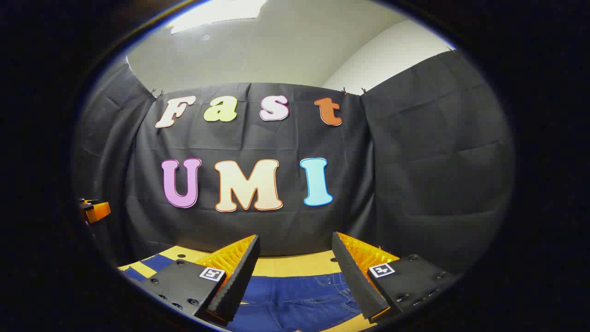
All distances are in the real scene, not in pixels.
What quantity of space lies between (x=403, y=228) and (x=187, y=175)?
4.554ft

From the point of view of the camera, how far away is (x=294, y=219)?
0.767 metres

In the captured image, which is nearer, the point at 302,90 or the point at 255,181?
the point at 255,181

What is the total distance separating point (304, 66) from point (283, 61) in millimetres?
394

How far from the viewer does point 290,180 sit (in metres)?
0.810

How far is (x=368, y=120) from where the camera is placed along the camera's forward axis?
3.535 feet

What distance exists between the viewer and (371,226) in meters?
0.922

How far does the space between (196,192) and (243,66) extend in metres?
2.354

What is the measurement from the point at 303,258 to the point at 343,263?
0.750 m

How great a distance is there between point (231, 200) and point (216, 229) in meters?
0.210

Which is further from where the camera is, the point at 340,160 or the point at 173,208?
the point at 340,160

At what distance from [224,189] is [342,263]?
72.8cm

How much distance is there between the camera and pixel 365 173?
0.993m

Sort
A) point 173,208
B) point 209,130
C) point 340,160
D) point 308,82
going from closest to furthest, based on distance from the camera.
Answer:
point 173,208
point 209,130
point 340,160
point 308,82

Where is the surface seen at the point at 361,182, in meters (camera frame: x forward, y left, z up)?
(0.974, -0.467, -0.108)

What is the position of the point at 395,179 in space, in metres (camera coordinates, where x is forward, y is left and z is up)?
(0.845, -0.691, -0.079)

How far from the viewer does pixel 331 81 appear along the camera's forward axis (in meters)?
2.100

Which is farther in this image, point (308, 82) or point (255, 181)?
point (308, 82)

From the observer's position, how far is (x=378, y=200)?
0.965m

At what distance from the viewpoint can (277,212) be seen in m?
0.750

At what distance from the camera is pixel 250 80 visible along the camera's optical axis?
7.050 ft

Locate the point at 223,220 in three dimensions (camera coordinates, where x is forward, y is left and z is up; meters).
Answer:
(0.667, 0.379, -0.303)

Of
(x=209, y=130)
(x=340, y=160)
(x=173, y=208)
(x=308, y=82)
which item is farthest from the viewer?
(x=308, y=82)
